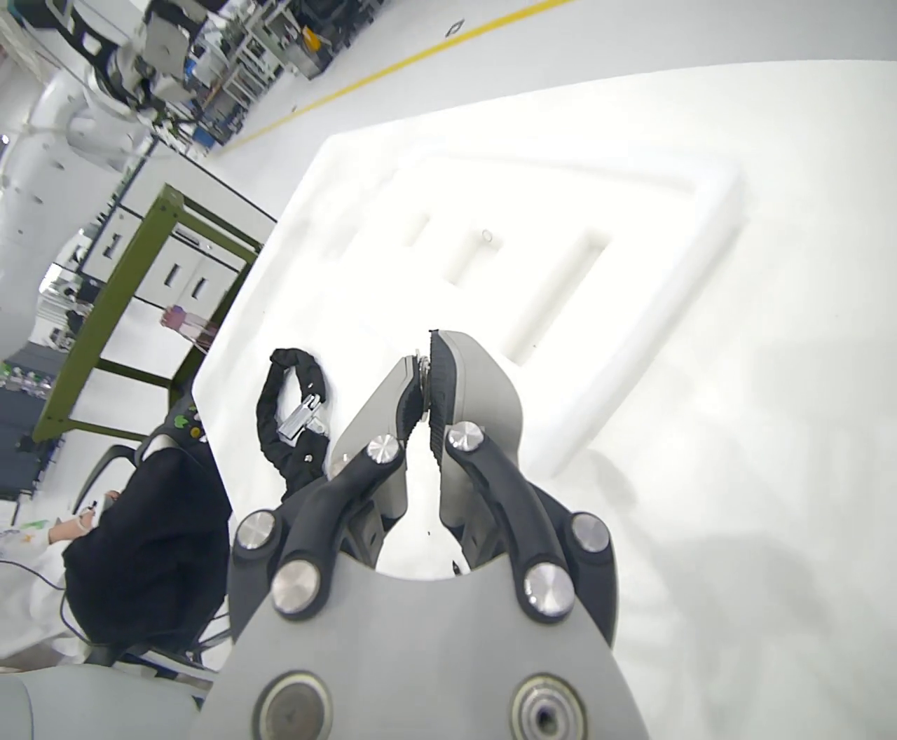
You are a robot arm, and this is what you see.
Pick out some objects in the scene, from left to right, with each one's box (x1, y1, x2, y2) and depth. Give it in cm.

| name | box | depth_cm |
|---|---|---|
| black office chair | [73, 394, 231, 680] | 60.8 |
| white drawer cabinet | [81, 209, 142, 282] | 150.5 |
| white drawer cabinet | [135, 238, 203, 307] | 157.3 |
| white drawer cabinet | [177, 257, 238, 318] | 168.7 |

